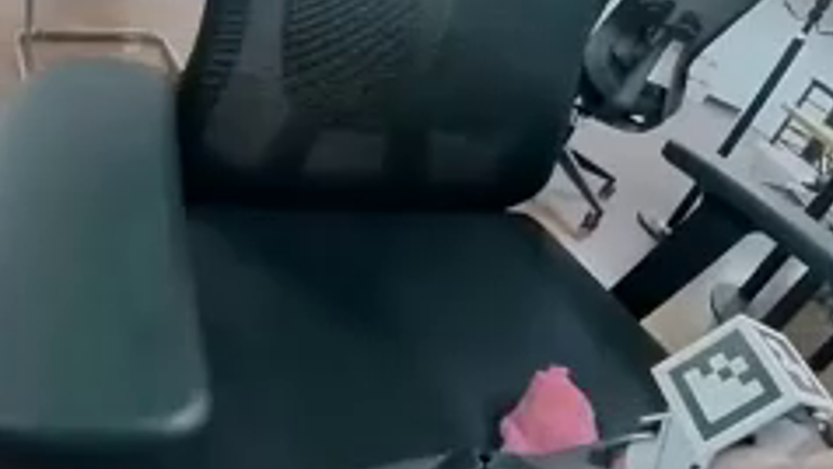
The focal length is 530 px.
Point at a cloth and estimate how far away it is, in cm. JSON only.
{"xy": [544, 414], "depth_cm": 38.2}
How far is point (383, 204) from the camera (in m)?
0.580
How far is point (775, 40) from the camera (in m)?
3.764
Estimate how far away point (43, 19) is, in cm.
140.6
